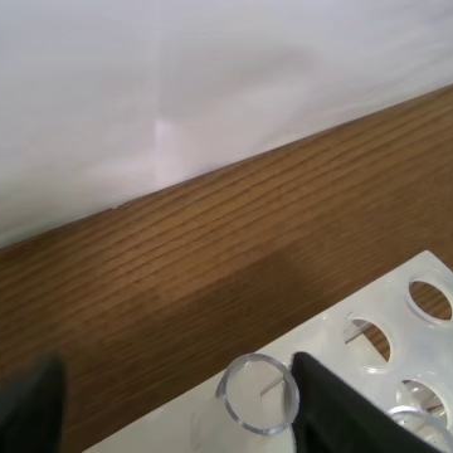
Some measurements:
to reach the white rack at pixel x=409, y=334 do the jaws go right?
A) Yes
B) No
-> A
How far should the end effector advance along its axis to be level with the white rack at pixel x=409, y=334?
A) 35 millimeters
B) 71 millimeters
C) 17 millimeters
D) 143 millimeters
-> A
